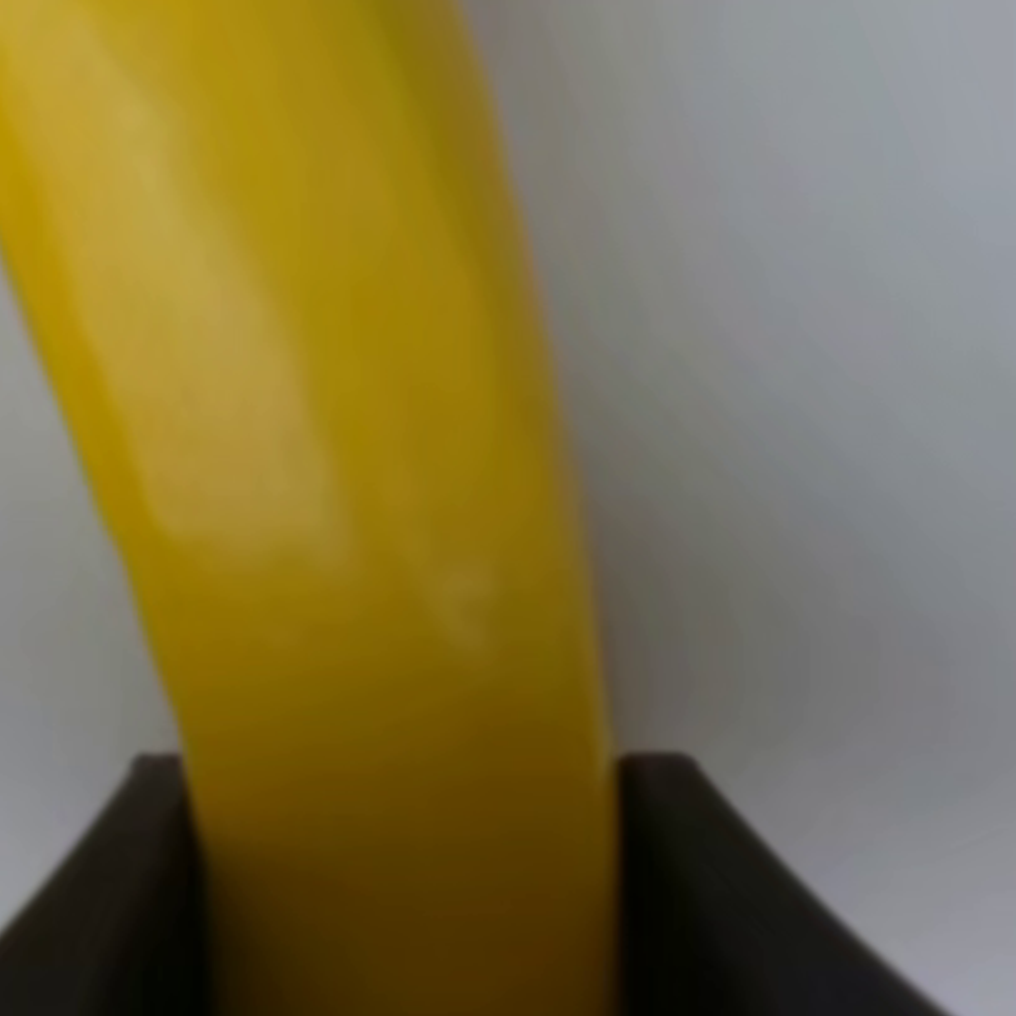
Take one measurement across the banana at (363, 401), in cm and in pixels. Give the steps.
Actual size: about 3.0 cm
Endpoints: (90, 488), (544, 345)
Apparent size = sqrt((544 - 90)^2 + (488 - 345)^2) = 476 px
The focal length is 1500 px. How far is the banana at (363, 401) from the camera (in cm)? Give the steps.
Distance = focal length * actual size / apparent size = 1500 * 3.0 / 476 = 9.5 cm
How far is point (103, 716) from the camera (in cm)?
13.4
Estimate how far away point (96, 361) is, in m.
0.09
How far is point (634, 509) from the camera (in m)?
0.13
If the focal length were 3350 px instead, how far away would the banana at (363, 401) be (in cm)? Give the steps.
Distance = focal length * actual size / apparent size = 3350 * 3.0 / 476 = 21.1 cm
